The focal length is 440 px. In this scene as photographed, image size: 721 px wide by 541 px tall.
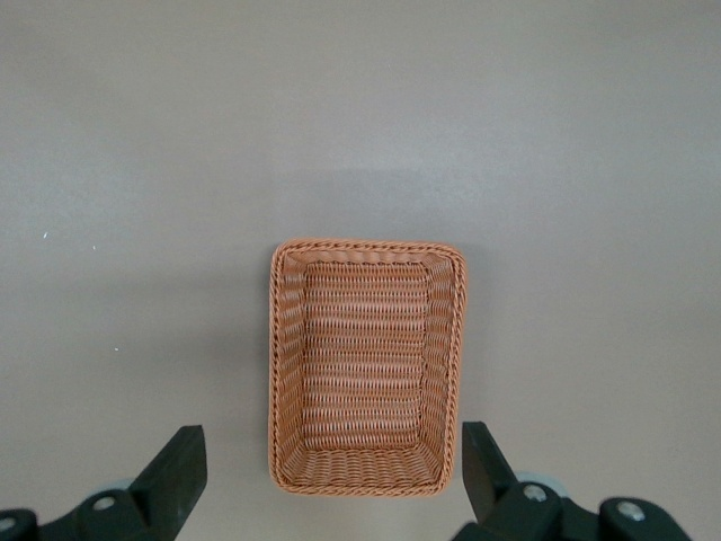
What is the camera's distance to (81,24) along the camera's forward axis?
0.55m

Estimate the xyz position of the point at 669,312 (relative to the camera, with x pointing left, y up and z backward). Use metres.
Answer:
(-0.434, -0.057, -0.611)

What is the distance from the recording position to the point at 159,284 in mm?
596

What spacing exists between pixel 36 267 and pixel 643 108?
849 millimetres

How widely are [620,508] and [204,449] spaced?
0.414ft

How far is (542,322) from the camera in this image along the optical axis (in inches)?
24.07

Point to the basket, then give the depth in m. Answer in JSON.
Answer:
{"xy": [366, 366], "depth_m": 0.612}

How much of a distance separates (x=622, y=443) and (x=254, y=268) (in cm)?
59.0

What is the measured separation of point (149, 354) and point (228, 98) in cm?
36.6

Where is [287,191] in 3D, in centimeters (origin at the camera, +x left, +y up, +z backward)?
(10.1, 10.9, -58.4)

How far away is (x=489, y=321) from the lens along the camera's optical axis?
2.002 feet

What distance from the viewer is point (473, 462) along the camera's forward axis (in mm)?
136

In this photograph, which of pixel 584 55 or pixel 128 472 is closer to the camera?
pixel 584 55

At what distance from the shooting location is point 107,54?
1.827 ft

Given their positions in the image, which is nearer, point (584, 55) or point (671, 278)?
point (584, 55)

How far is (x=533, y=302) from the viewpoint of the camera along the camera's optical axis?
608 millimetres

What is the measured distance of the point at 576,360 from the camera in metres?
0.62
